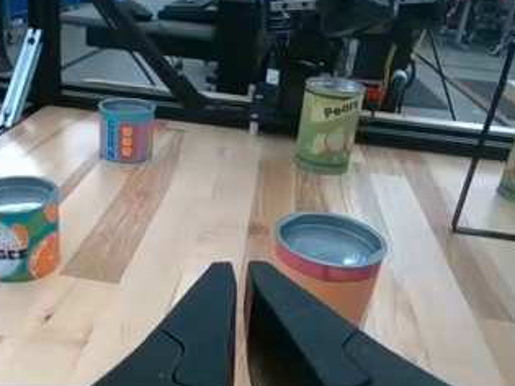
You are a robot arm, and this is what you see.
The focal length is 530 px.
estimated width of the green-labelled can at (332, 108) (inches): 2.4
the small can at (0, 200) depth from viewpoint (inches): 15.7
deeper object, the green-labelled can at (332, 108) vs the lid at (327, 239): green-labelled can
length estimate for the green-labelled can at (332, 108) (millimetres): 107
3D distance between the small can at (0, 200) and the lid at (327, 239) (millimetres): 240
